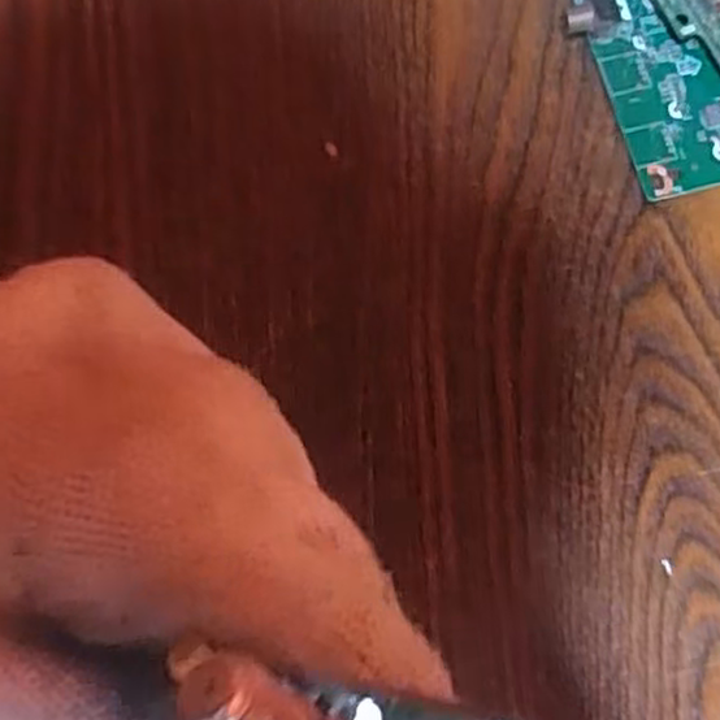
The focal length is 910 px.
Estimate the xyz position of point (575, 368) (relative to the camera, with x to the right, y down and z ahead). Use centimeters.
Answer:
(6.6, 0.3, 27.4)

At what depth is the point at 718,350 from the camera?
0.275m

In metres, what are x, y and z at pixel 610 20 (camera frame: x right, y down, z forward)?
(0.083, -0.111, 0.295)

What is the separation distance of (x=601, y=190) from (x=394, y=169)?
0.219ft

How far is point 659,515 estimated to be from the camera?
26.3 centimetres

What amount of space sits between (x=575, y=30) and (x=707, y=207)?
0.236 ft

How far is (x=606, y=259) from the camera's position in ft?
0.929

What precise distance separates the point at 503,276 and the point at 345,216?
0.053 m

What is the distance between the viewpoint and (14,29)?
0.319m

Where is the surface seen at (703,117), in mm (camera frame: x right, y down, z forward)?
(112, -79, 290)

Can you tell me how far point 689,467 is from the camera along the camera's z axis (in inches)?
10.51

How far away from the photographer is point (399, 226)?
0.290m

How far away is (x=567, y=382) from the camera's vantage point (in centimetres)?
27.3

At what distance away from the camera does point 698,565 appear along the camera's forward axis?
0.850 ft

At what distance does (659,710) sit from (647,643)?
0.059 ft

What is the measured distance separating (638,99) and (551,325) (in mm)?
82

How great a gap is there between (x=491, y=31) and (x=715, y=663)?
0.211 m

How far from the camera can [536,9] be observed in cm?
30.5
